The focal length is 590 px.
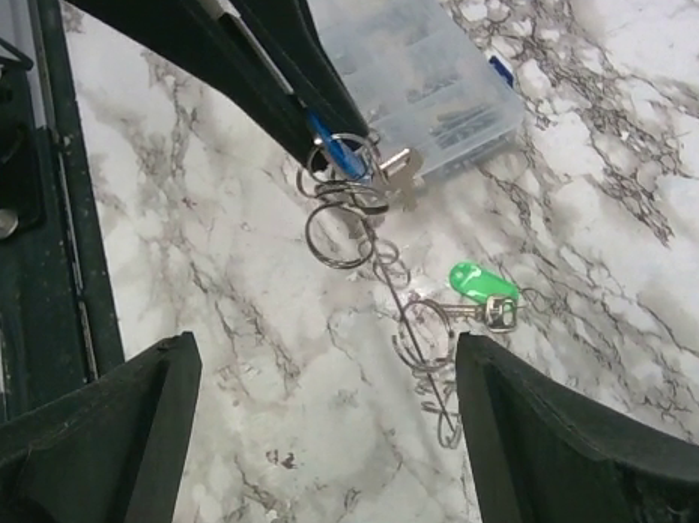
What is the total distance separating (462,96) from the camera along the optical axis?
43.4 centimetres

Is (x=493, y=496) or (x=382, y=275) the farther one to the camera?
(x=382, y=275)

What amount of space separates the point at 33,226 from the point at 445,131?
0.345 m

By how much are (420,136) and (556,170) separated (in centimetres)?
10.3

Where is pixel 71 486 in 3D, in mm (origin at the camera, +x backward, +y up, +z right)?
(-82, -32, -40)

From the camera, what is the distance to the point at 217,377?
406 millimetres

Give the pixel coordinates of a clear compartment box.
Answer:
(418, 51)

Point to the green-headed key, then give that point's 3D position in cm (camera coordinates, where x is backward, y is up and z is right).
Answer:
(481, 283), at (-40.1, -1.5, 9.0)

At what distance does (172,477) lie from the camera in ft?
0.416

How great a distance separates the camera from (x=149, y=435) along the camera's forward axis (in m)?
0.113

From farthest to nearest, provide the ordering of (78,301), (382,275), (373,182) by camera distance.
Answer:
1. (78,301)
2. (382,275)
3. (373,182)

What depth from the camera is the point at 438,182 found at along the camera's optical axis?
1.446 ft

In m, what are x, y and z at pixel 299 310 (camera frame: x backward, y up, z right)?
(-0.416, -0.035, -0.035)

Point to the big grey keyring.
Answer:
[426, 335]

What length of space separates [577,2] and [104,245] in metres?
0.438

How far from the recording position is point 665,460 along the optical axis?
6.9 centimetres

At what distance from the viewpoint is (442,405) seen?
0.371 meters

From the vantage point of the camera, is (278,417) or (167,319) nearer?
(278,417)

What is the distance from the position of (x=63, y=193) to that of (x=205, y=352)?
0.214 meters

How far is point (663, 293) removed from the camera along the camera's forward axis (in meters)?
0.376
